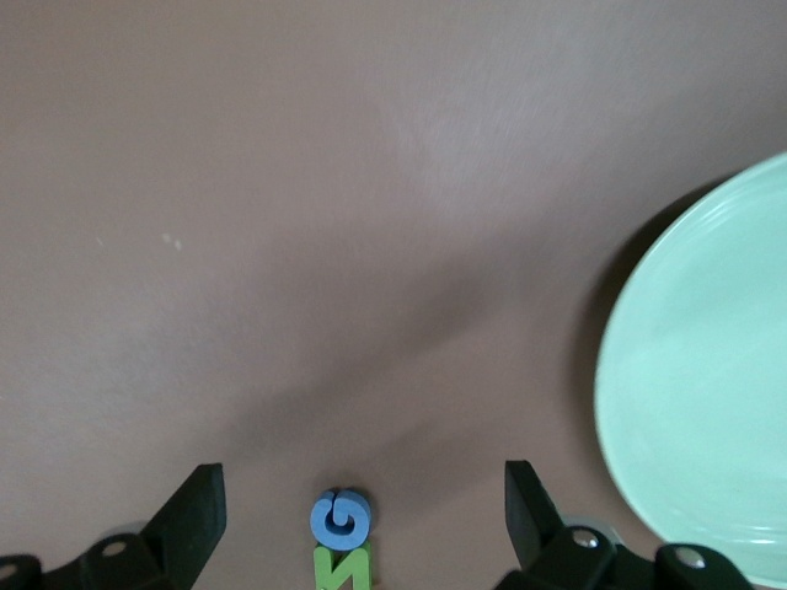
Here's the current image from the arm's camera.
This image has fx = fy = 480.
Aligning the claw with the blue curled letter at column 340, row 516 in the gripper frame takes 1.8 cm to the left and 6.3 cm down.
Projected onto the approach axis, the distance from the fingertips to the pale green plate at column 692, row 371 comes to 5.7 cm.
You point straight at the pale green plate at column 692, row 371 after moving 15.0 cm to the right and 1.8 cm up.
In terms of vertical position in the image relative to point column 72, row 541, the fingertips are further up.
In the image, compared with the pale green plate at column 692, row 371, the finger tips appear lower.
